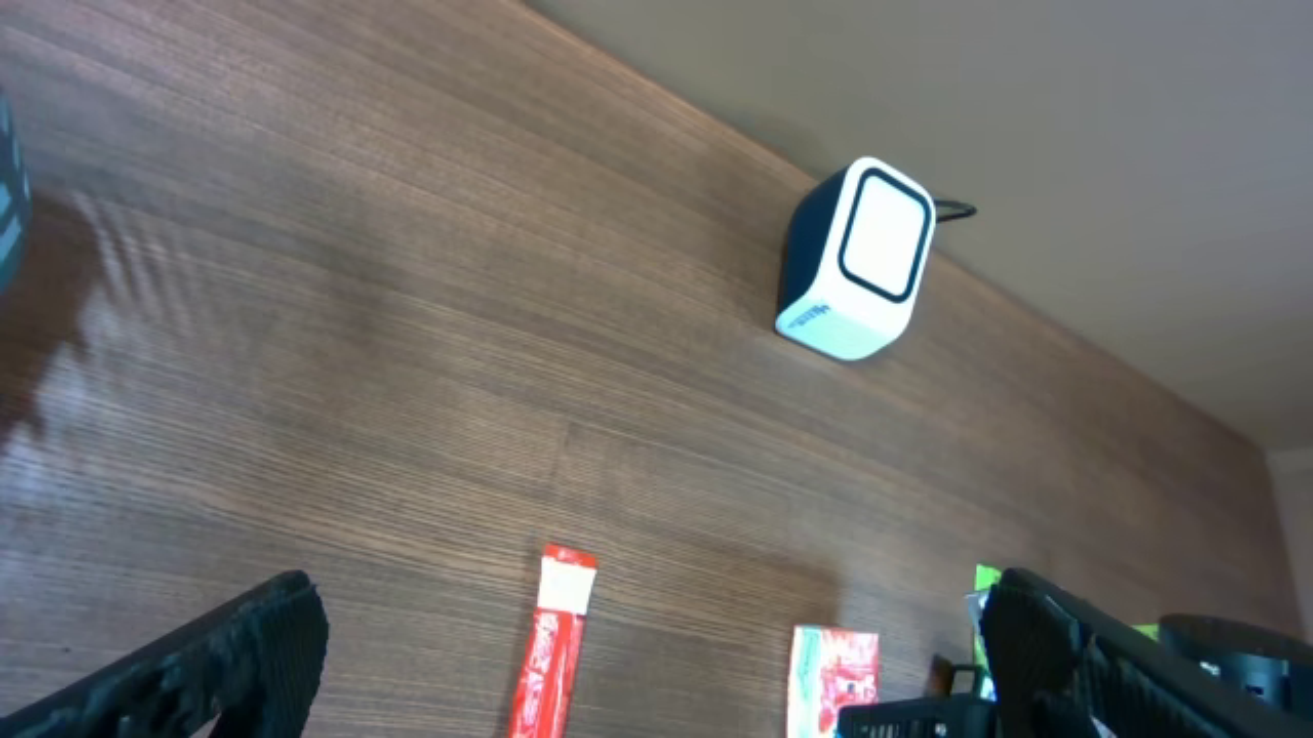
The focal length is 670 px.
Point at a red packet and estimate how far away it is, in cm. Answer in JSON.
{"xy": [540, 706], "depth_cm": 33.9}
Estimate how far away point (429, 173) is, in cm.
39.6
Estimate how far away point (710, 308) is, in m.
0.474
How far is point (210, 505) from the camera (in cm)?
29.6
